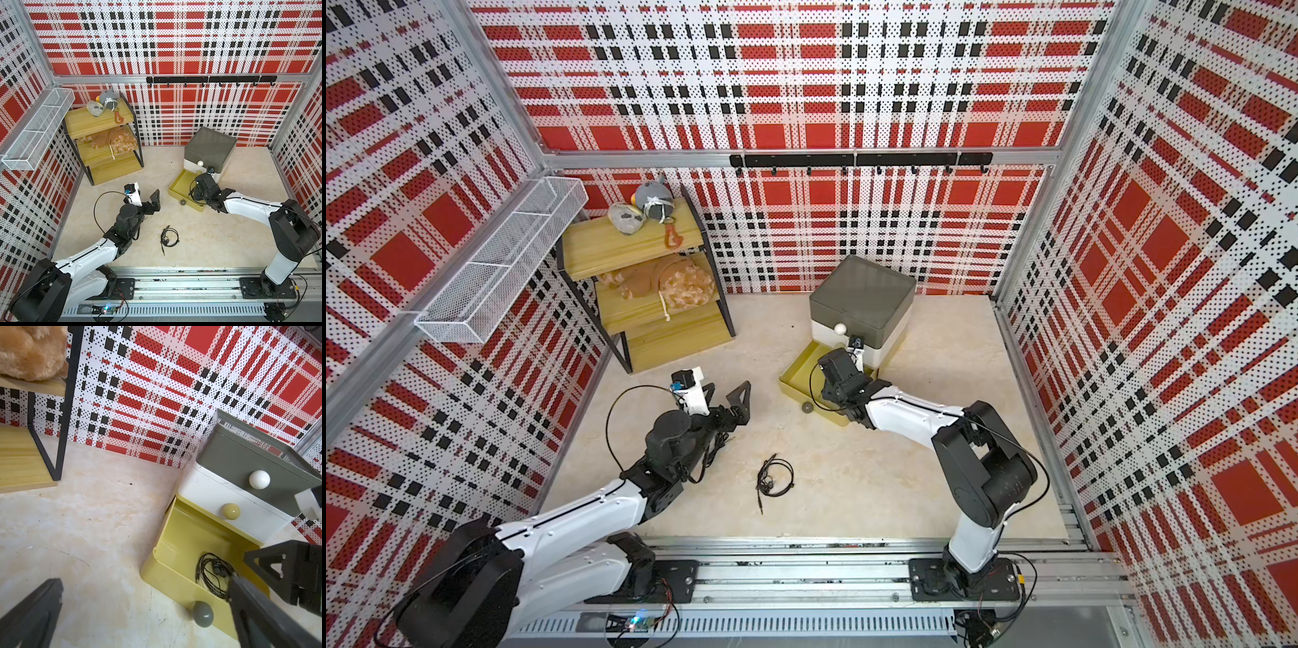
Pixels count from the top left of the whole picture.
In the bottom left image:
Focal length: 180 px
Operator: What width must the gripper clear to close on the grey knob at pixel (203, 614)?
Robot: 2.8 cm
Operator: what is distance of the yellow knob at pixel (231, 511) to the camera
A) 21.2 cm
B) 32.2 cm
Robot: B)
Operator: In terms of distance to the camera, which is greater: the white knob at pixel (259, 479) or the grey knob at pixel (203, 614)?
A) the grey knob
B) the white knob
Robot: B)
